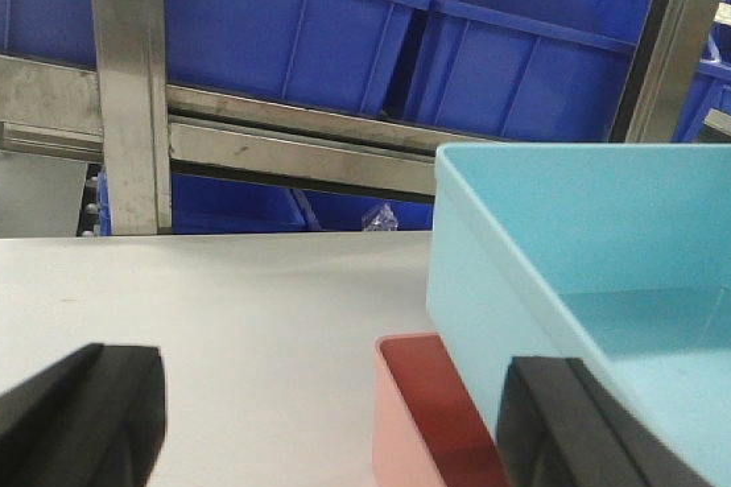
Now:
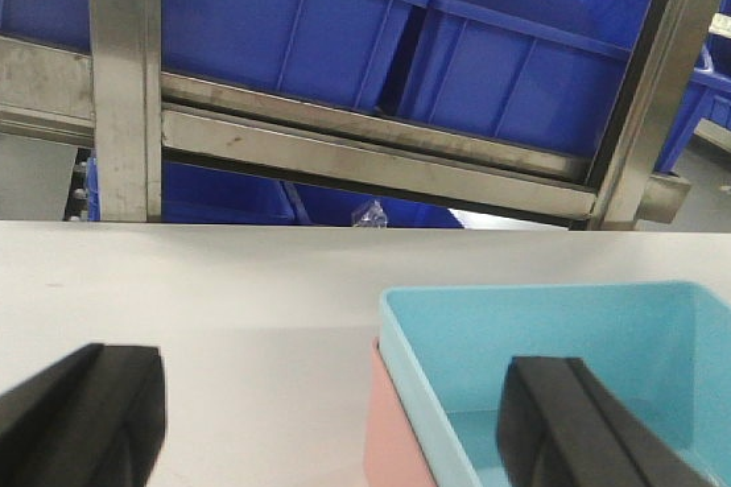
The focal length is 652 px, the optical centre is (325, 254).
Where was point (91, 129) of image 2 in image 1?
[100, 145]
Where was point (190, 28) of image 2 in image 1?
[194, 40]
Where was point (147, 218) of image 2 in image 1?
[158, 230]
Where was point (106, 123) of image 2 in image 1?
[114, 137]
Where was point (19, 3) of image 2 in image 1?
[24, 23]
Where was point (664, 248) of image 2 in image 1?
hidden
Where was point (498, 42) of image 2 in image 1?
[501, 42]
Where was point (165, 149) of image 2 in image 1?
[173, 162]
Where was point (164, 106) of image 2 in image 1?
[170, 118]
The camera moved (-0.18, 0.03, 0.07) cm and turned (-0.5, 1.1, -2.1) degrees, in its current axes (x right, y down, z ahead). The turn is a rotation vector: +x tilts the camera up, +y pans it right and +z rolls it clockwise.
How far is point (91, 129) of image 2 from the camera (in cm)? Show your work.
Same point in image 1: (100, 145)
Lens distortion: small
With the camera's turn undone = (100, 145) rotated by (0.5, -1.1, 2.1) degrees = (90, 130)
Disparity in x = 90 - 91 = -1 px, too small to triangulate
Depth: about 65.9 cm
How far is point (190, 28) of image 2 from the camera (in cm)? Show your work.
Same point in image 1: (194, 40)
Lens distortion: small
With the camera's turn undone = (194, 40) rotated by (0.5, -1.1, 2.1) degrees = (189, 28)
Disparity in x = 189 - 190 = -1 px, too small to triangulate
Depth: about 68.1 cm
